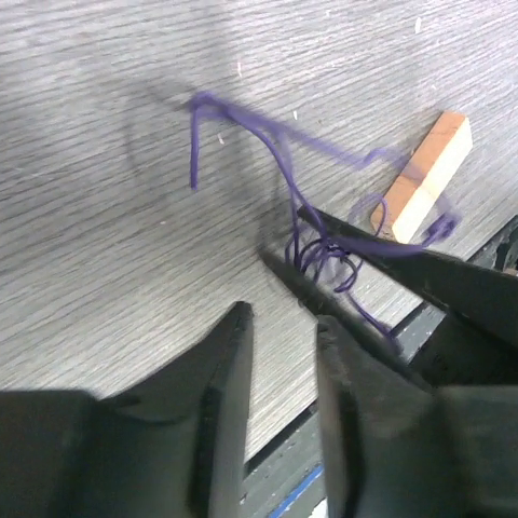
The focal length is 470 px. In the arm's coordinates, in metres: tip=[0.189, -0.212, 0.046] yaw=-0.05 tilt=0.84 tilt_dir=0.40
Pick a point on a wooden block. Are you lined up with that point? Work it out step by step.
Wooden block: pixel (418, 188)
Spot straight below the gripper: (208, 271)
Offset right in the image ≈ 0.119 m
Offset up in the image ≈ 0.003 m
Image right, in the arm's axes = (cos(yaw), sin(yaw)) = (cos(-0.05), sin(-0.05)) = (0.999, -0.050)
Image up, in the arm's axes = (-sin(yaw), cos(yaw)) = (0.050, 0.999)
Move = offset right × image right + offset up × image up = 0.119 × (0.999, -0.050) + 0.003 × (0.050, 0.999) = (0.119, -0.003) m
Target = tip + move = (0.189, -0.212) + (0.119, -0.003) = (0.308, -0.215) m
Distance to move = √(0.119² + (-0.003)²) = 0.119 m
Lined up (within 0.02 m)? 0.119 ≥ 0.02, so no
